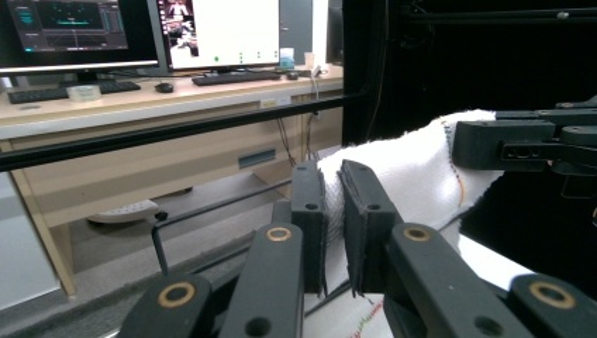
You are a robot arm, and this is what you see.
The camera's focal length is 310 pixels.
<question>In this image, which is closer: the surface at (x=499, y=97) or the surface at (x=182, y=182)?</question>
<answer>surface at (x=499, y=97)</answer>
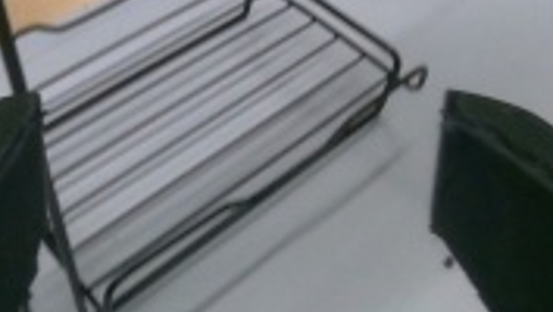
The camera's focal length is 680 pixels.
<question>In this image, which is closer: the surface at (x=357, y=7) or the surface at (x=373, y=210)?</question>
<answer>surface at (x=373, y=210)</answer>
